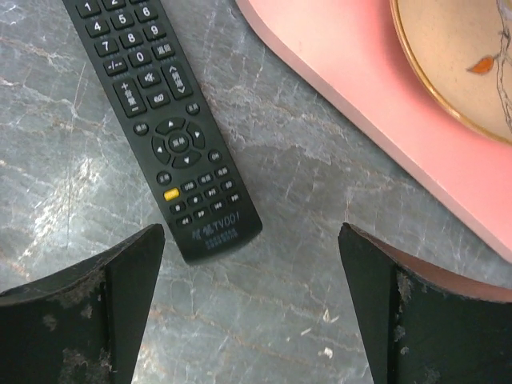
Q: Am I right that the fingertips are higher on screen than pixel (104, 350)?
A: yes
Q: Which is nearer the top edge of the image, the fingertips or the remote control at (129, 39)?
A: the remote control at (129, 39)
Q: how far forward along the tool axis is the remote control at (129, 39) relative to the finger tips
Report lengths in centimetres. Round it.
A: 9
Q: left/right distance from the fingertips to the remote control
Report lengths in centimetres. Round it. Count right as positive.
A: -6
